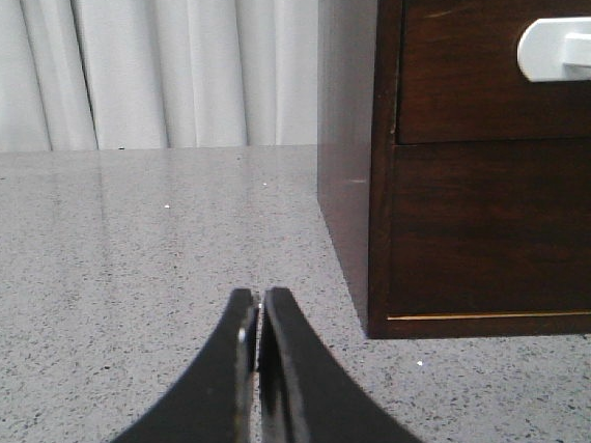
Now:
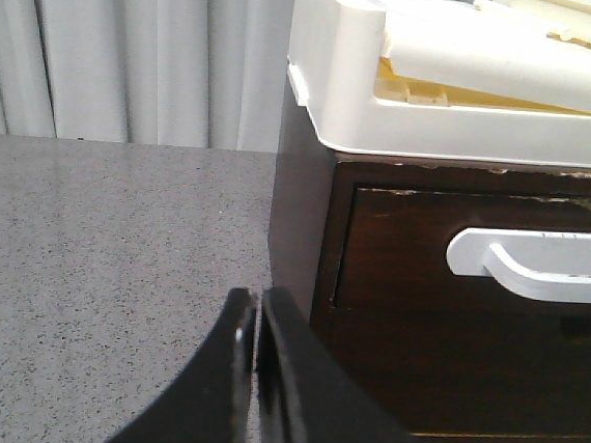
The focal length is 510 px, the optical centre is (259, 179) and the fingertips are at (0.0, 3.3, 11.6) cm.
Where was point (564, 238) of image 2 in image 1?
out of view
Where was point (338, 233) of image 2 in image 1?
[391, 44]
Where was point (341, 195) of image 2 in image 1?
out of view
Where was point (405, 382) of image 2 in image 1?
[492, 242]
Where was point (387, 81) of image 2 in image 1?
out of view
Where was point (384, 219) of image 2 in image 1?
[441, 19]
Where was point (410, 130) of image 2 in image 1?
out of view
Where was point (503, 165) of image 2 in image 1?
out of view
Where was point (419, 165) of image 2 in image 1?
out of view
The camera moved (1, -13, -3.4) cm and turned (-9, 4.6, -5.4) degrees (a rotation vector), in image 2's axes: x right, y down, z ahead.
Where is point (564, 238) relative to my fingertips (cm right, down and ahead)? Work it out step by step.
Match in image 1: out of view, so can't triangulate
Depth by eye ≈ 27.9 cm
Right of the camera ≈ 16.5 cm
Down from the camera ≈ 3.2 cm
From the fingertips = (right, down, depth) − fingertips = (16.5, 3.2, 27.9) − (0.0, 3.3, 11.6) = (16.5, -0.1, 16.3) cm
Is that point where the fingertips would close? no
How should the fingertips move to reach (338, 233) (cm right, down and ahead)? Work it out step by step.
Match in image 1: (391, 44)
Lens distortion: small
Without the rotation = (391, 44) rotated by (9, -4.6, 5.4) degrees = (370, -31)
Parallax in y = -31 − 233 = -264 px
Pixels from centre = -31 − 179 = -210 px
Depth = (focal length × move down − pixels from centre × move ahead) ÷ parallax = (510 × (-13) − (-210) × (-3.4)) ÷ (-264) = (-6630 − 714) ÷ (-264) = -7344 ÷ (-264) = 27.8 cm
Right of the camera = (x − centre x) × depth ÷ focal length = (338 − 259) × 27.8 ÷ 510 = 4.3 cm
Down from the camera = (y − centre y) × depth ÷ focal length = (233 − 179) × 27.8 ÷ 510 = 2.9 cm
From the fingertips = (right, down, depth) − fingertips = (4.3, 2.9, 27.8) − (0.0, 3.3, 11.6) = (4.3, -0.4, 16.2) cm
Is that point where the fingertips would close? no
